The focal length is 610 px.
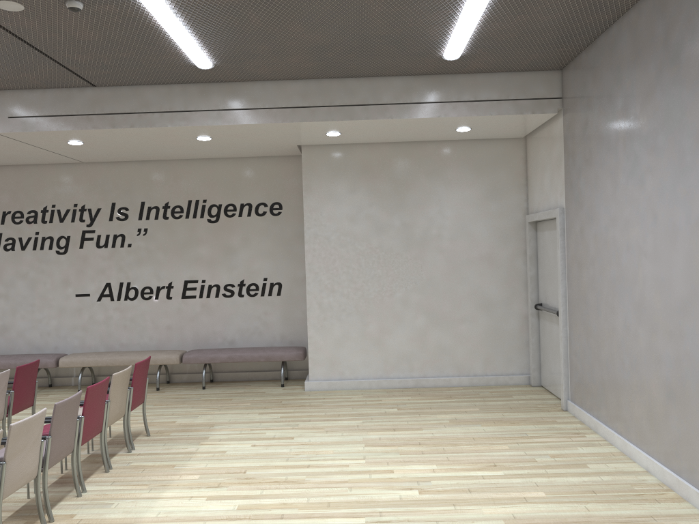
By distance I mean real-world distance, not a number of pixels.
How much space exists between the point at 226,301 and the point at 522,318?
4.49 metres

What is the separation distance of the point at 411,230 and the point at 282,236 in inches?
83.7

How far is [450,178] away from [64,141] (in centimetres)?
519

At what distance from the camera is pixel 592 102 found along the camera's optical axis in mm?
6187

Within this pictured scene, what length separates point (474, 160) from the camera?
8605 millimetres

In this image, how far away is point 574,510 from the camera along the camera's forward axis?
4466mm

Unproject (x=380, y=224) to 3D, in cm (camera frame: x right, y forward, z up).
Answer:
(44, 864, 55)

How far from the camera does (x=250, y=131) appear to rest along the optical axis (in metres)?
7.52

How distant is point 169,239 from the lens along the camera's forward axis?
9.53 m

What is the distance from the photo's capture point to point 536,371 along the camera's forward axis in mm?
8451

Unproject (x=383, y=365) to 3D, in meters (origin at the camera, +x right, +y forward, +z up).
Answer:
(0.48, 8.67, -1.47)

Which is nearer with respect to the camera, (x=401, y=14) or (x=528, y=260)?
(x=401, y=14)

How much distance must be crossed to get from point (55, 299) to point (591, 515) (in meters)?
8.34

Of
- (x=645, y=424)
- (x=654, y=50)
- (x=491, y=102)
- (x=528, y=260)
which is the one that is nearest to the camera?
(x=654, y=50)

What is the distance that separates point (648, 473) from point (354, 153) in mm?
5430

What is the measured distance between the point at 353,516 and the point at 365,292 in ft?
14.6

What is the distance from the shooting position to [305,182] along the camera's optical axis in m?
8.64

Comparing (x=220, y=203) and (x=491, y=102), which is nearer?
(x=491, y=102)

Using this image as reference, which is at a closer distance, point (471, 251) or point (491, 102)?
point (491, 102)

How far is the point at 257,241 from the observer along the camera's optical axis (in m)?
9.52

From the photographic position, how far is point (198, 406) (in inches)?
312

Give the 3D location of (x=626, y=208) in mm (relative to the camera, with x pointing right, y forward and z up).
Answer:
(2506, 5468, 489)

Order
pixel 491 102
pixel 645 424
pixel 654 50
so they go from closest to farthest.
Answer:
1. pixel 654 50
2. pixel 645 424
3. pixel 491 102
